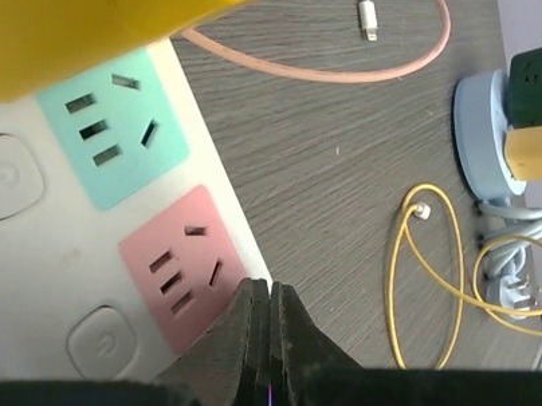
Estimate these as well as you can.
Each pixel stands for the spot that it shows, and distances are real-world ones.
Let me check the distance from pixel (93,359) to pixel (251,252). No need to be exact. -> about 6 cm
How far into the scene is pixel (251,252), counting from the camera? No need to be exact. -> about 16 cm
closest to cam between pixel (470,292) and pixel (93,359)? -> pixel (93,359)
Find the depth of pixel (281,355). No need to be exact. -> about 9 cm
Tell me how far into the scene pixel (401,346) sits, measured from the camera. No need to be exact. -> about 30 cm
